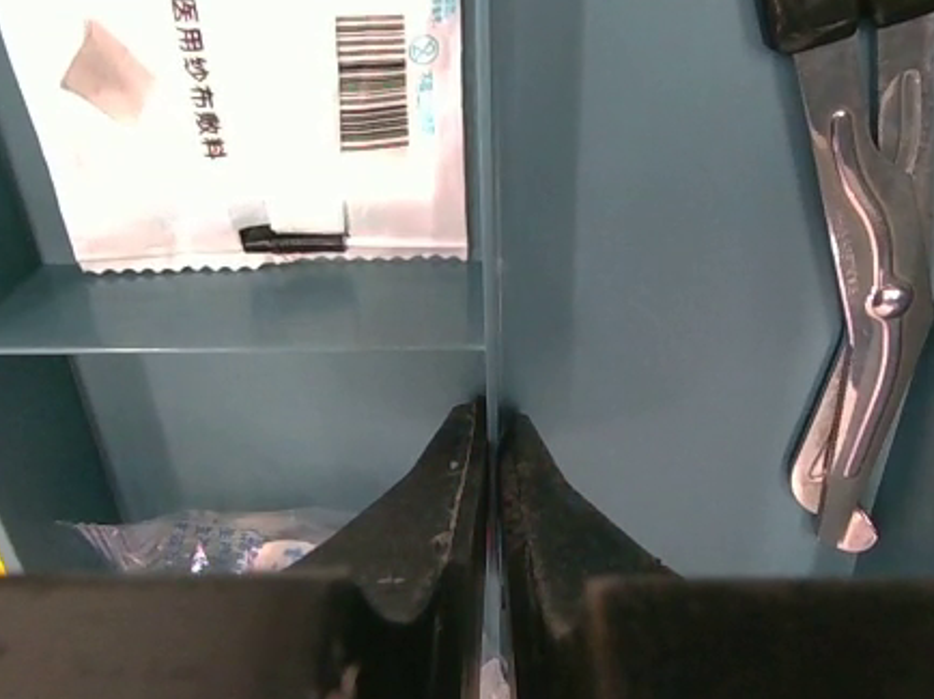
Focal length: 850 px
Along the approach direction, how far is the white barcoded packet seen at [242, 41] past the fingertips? 2.1 centimetres.
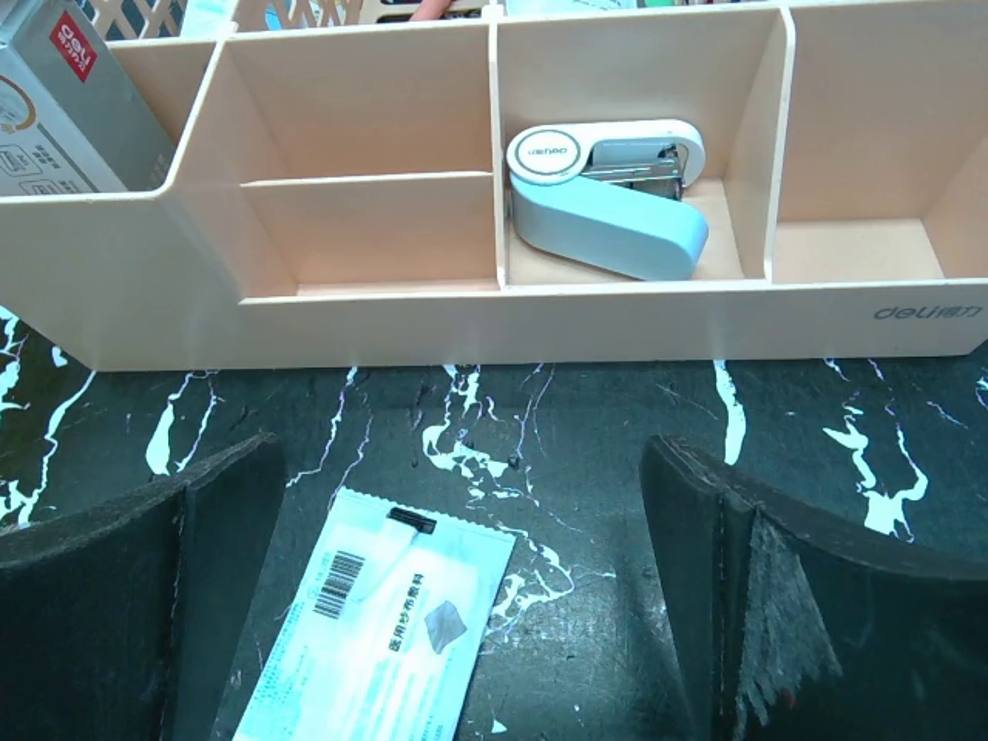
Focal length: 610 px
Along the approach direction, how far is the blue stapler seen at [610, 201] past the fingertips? 7.5 centimetres.
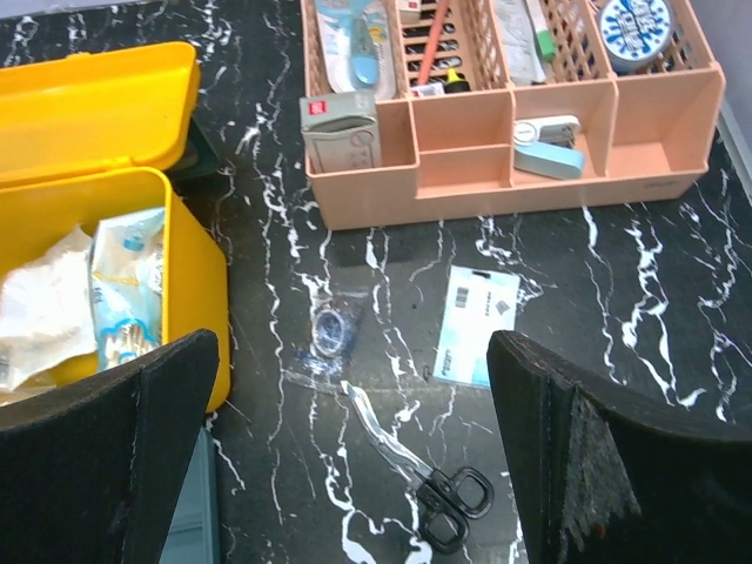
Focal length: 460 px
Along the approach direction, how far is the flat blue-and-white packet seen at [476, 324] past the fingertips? 13.6 centimetres.
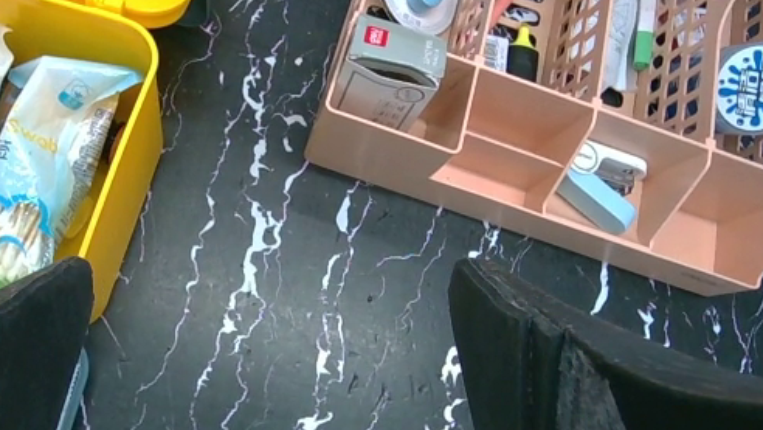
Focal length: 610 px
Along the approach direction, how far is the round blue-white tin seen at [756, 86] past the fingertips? 24.1 centimetres.
